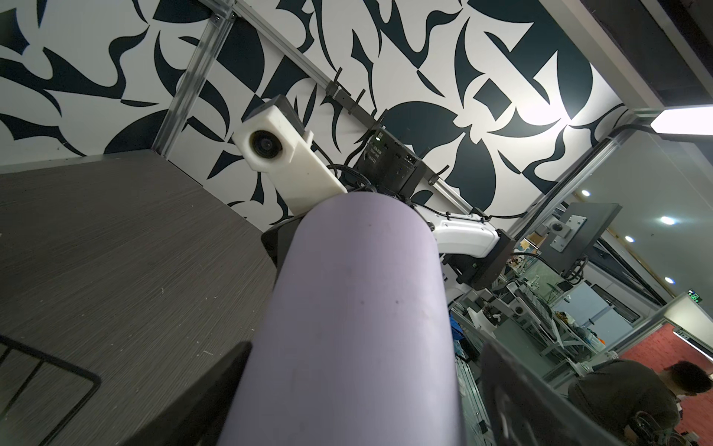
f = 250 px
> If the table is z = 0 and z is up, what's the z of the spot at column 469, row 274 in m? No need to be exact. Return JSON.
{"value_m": 0.38}
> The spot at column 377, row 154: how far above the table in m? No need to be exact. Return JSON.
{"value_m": 0.43}
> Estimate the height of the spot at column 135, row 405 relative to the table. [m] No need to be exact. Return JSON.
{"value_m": 0.00}
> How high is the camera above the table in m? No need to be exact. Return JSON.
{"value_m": 0.44}
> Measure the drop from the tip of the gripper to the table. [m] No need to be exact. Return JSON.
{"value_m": 0.38}
